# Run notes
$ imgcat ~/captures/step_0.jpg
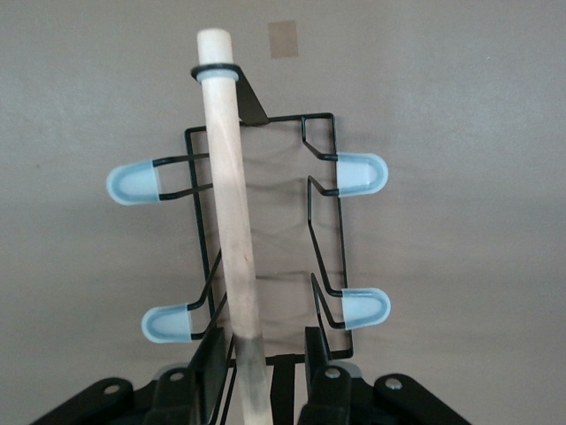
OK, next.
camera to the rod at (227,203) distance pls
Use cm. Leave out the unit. 13.6
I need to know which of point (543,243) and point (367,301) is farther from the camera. point (543,243)
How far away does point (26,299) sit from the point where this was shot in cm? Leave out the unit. 33.4
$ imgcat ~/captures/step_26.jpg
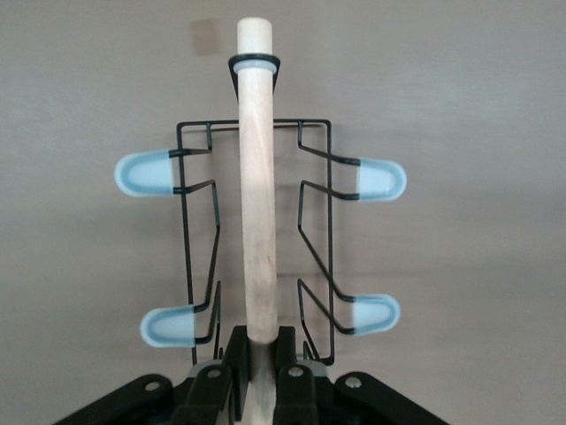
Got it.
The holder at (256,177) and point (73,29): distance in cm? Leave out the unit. 28.7
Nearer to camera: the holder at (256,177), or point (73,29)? holder at (256,177)
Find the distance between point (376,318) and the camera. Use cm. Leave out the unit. 16.5
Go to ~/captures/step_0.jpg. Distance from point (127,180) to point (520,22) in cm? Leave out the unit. 32.8
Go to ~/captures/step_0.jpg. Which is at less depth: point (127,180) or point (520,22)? point (127,180)
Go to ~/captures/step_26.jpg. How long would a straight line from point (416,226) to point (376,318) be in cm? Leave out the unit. 18.2
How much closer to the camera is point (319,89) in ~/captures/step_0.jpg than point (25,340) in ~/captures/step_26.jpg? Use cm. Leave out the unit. 5.7
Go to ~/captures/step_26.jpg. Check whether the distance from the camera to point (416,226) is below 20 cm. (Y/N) N
